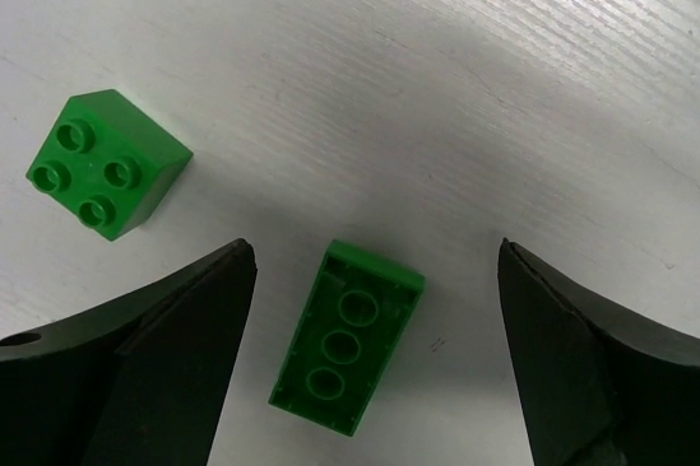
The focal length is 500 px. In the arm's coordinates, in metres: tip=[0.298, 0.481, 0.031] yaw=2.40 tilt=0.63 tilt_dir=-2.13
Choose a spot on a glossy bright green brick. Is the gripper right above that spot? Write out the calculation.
Glossy bright green brick: pixel (106, 162)
Spot straight below the gripper: (382, 240)
Offset right in the picture ≈ -0.073 m
Offset up in the picture ≈ 0.028 m
Picture right, in the arm's axes = (cos(yaw), sin(yaw)) = (cos(2.40), sin(2.40)) = (-0.737, 0.675)
Picture up, in the arm's axes = (-sin(yaw), cos(yaw)) = (-0.675, -0.737)
Move = offset right × picture right + offset up × picture up = -0.073 × (-0.737, 0.675) + 0.028 × (-0.675, -0.737) = (0.035, -0.070) m
Goal = tip + move = (0.298, 0.481) + (0.035, -0.070) = (0.333, 0.411) m
Length of the move = √(0.035² + (-0.070)²) = 0.078 m
Lined up (within 0.02 m)? 0.078 ≥ 0.02, so no
